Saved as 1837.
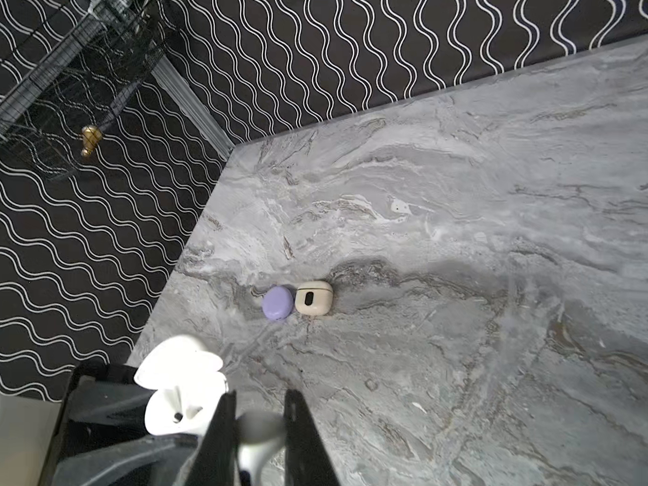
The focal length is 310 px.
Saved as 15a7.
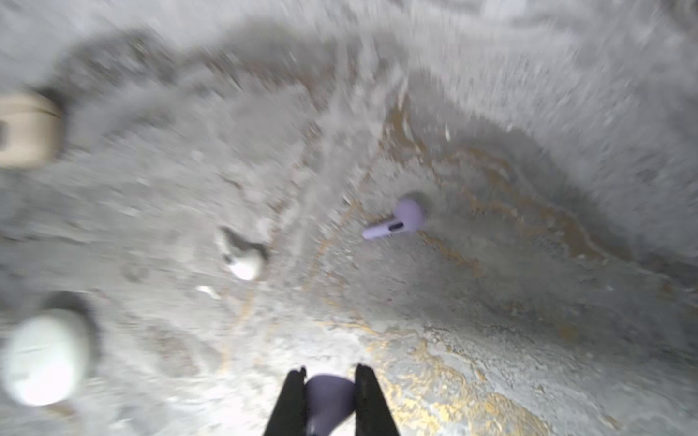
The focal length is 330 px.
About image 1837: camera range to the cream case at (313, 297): 43 cm
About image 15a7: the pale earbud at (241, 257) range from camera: 17 cm
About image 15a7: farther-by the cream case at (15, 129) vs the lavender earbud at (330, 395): 10 cm
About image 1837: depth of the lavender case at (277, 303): 46 cm
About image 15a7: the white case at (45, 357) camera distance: 18 cm
